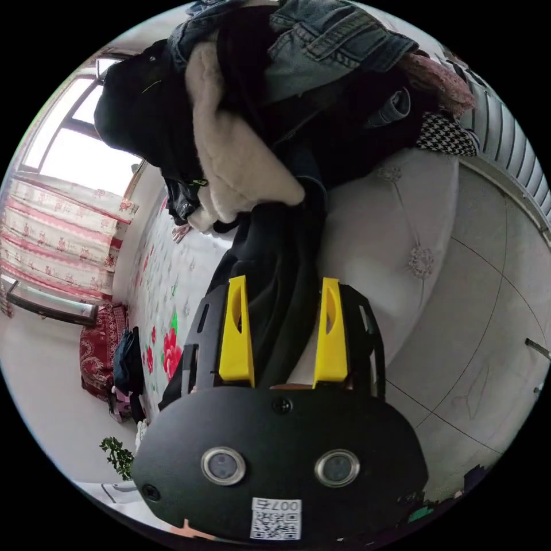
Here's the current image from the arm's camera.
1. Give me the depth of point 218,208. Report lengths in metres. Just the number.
0.208
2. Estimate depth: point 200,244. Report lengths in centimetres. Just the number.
44.1
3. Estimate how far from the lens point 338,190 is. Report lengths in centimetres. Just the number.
20.5
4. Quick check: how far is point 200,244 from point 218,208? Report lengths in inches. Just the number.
10.7
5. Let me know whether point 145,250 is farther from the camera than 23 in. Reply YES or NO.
YES
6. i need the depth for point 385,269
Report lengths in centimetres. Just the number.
15.4
